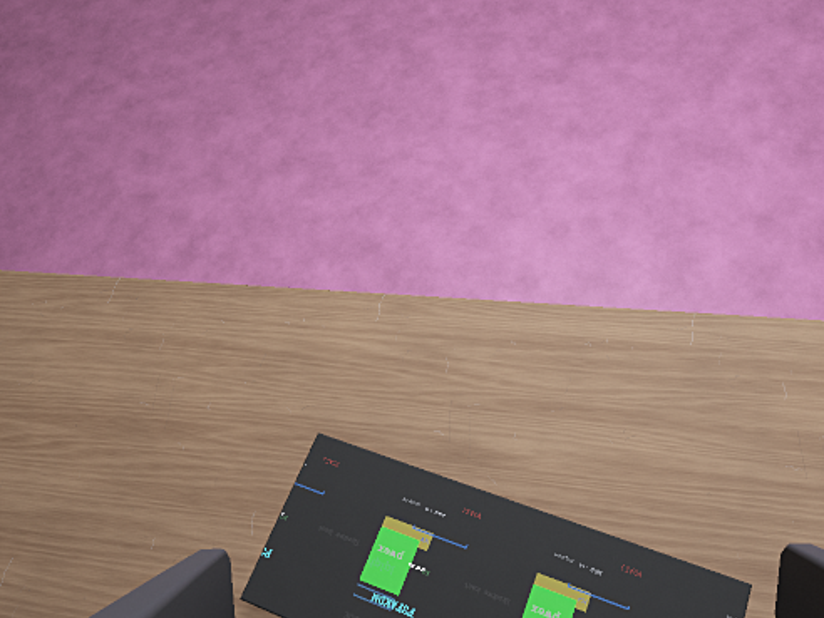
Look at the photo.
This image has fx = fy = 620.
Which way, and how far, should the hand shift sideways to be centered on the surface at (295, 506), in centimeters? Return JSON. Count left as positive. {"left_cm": 7.5}
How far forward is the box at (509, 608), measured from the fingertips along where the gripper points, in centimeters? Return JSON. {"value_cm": 9.3}
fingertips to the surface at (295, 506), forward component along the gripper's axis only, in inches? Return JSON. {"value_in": 4.9}
